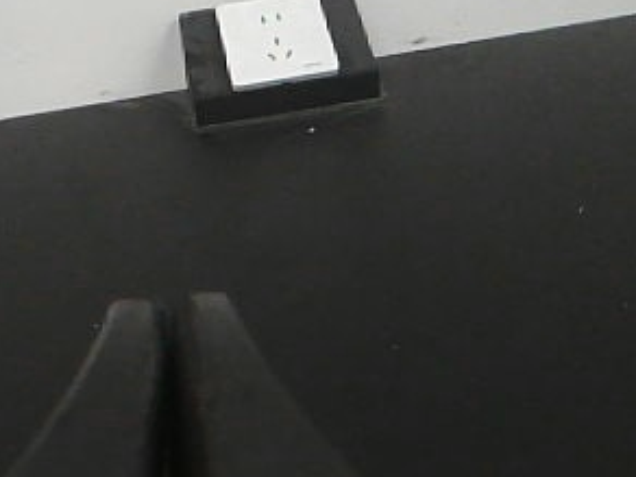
Q1. camera to the point at [57, 151] distance pls
Answer in a sentence.
A1. Looking through the camera, the point at [57, 151] is about 804 millimetres away.

Q2. camera to the point at [427, 203] distance pls
Answer in a sentence.
A2. Looking through the camera, the point at [427, 203] is about 682 millimetres away.

Q3. camera to the point at [251, 327] distance pls
Answer in a sentence.
A3. Looking through the camera, the point at [251, 327] is about 578 millimetres away.

